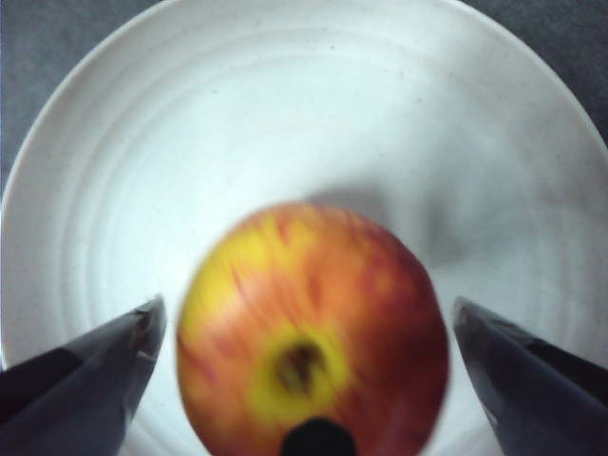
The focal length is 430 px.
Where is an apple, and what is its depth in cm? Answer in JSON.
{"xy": [311, 320], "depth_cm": 8.7}
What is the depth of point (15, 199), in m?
0.138
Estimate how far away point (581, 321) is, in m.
0.143
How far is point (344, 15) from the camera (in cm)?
13.3
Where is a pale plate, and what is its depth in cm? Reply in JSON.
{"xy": [406, 113], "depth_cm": 14.4}
